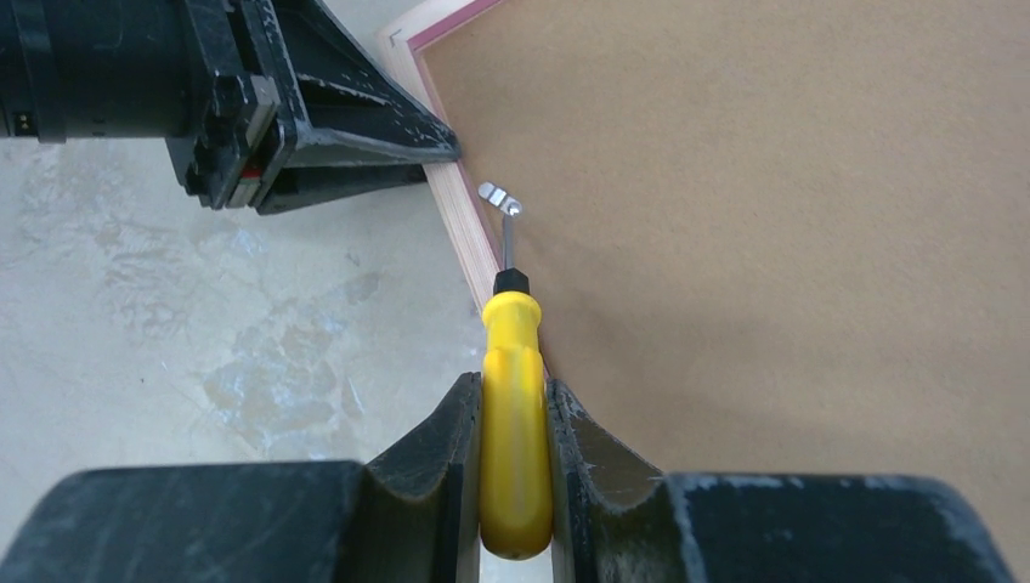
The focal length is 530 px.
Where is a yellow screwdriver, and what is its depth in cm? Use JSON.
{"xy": [516, 507], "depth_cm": 10.5}
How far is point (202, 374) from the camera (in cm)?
28.0
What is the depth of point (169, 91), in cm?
16.5
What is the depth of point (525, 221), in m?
0.241
